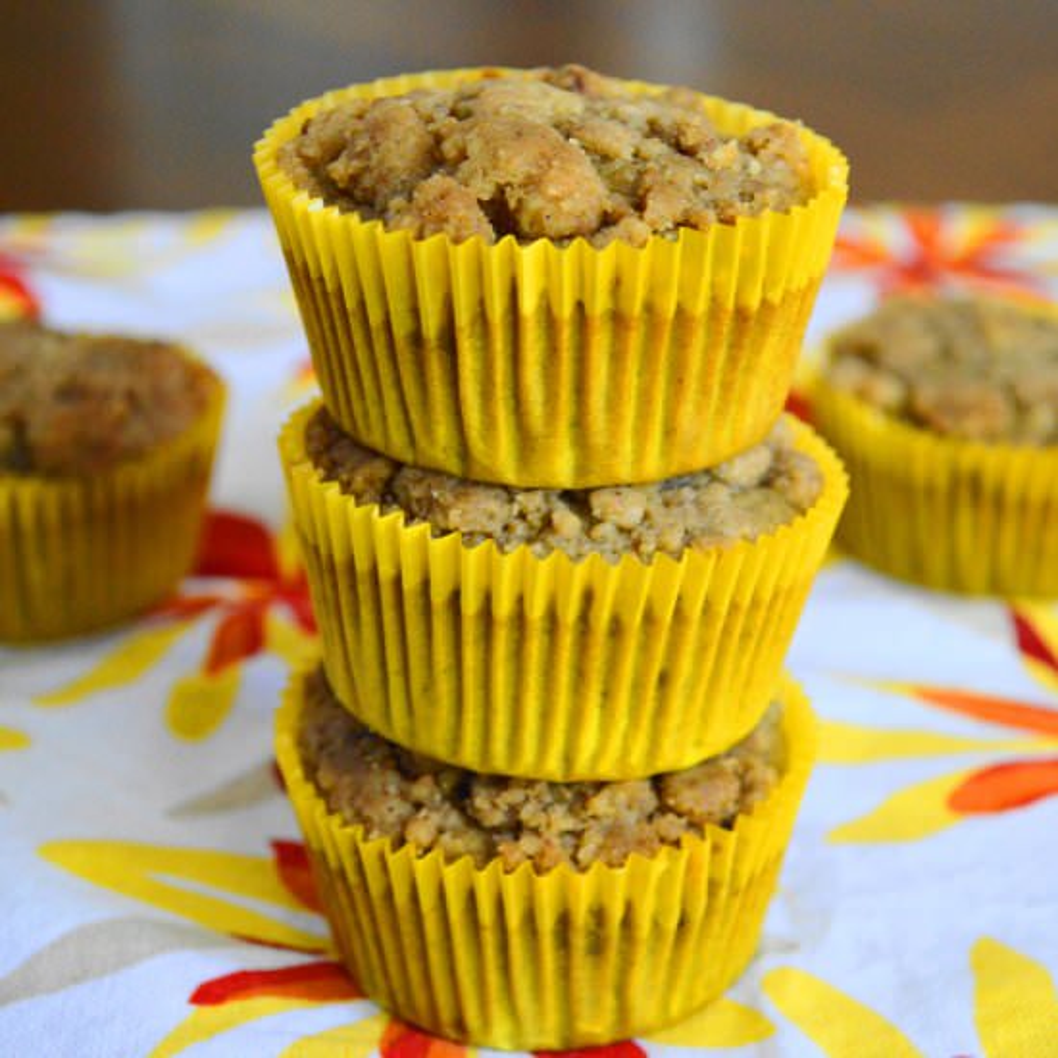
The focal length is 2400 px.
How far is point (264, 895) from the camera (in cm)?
33.9
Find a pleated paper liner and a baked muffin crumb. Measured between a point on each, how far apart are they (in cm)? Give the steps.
Pleated paper liner: pixel (554, 329), depth ≈ 27.7 cm
Baked muffin crumb: pixel (545, 162), depth ≈ 27.8 cm
Gap across the image ≈ 2.0 cm
Depth gap = 27.8 - 27.7 = 0.1 cm
Total distance = √(gap across the image² + depth gap²) = √(2.0² + 0.1²) = 2.0 cm
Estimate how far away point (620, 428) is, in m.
0.285
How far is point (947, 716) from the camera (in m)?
0.388
